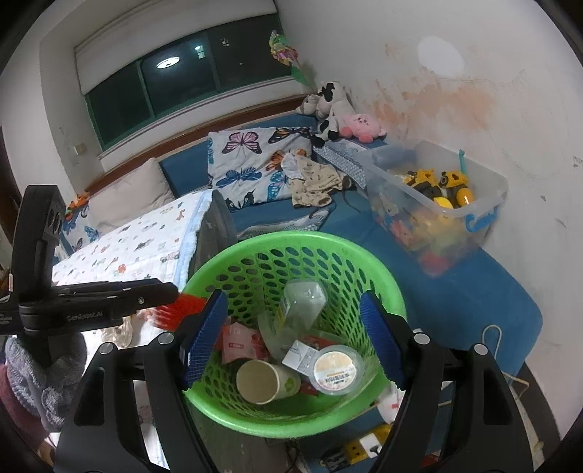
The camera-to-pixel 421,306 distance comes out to 473 mm.
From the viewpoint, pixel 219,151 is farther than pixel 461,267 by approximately 590 mm.
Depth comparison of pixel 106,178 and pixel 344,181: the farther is pixel 106,178.
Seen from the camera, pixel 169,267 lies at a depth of 343 mm.
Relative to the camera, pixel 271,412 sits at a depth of 258 mm.
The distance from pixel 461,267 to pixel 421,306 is 196 mm.
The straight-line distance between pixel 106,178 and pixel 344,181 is 1724 mm.
